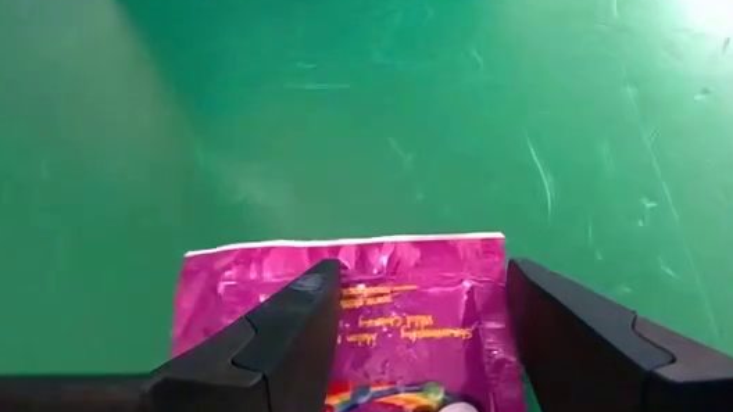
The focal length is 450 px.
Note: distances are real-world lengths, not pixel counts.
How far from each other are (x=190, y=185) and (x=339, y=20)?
0.070 m

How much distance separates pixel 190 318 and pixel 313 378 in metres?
0.044

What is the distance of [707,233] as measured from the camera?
105 millimetres

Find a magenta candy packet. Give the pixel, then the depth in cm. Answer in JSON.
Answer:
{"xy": [415, 265], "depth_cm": 10.9}

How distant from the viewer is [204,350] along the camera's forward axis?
0.210ft

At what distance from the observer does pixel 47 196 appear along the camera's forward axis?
0.132 meters

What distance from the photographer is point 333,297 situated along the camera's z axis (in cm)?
9.3

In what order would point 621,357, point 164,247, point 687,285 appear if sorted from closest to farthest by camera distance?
1. point 621,357
2. point 687,285
3. point 164,247

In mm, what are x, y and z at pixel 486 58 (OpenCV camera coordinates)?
(36, -44, 134)

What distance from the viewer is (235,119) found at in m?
0.135

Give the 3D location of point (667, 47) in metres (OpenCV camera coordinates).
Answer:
(0.089, -0.047, 0.128)

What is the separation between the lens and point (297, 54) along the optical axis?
0.469 ft

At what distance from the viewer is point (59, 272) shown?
12.1 centimetres

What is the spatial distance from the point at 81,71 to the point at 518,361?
15.8cm

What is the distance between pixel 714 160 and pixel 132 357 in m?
0.154

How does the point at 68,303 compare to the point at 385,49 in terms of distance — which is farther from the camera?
the point at 385,49

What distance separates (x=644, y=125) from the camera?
119 mm

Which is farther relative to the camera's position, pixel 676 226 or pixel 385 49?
pixel 385 49
